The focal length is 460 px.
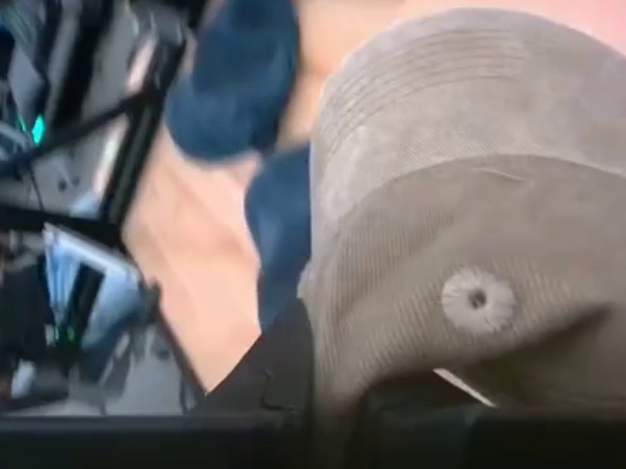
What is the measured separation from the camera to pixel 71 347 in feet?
2.471

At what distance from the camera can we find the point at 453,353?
2.79 inches

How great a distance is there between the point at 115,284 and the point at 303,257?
1.483 ft

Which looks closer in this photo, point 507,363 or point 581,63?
point 507,363

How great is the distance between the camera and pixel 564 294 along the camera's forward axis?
72mm

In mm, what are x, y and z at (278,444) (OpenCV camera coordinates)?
(-3, 16, 34)

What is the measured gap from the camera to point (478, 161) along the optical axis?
8.9 centimetres

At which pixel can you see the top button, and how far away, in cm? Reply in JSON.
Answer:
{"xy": [473, 299], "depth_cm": 7.2}

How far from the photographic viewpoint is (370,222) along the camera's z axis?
0.086 meters

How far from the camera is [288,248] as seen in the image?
0.325m

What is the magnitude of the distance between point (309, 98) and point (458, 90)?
1.122 feet

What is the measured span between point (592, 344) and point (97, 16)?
990 mm

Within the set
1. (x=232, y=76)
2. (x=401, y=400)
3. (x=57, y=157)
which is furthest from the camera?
(x=57, y=157)

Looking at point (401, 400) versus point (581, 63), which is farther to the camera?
point (581, 63)

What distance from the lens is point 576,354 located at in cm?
7.4

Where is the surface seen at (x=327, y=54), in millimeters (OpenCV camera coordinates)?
(12, -161, 416)

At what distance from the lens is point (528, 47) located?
10.2 centimetres
